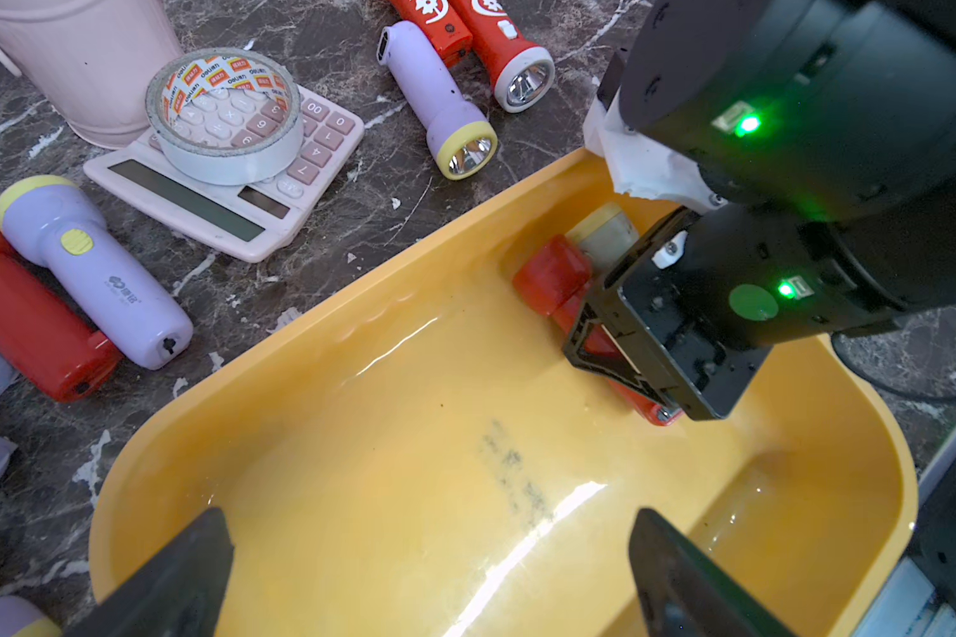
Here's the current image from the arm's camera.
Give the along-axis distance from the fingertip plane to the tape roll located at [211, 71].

0.261 m.

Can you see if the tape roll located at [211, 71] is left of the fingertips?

Yes.

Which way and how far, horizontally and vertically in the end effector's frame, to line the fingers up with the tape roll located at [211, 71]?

0.150 m to the left and 0.079 m up.

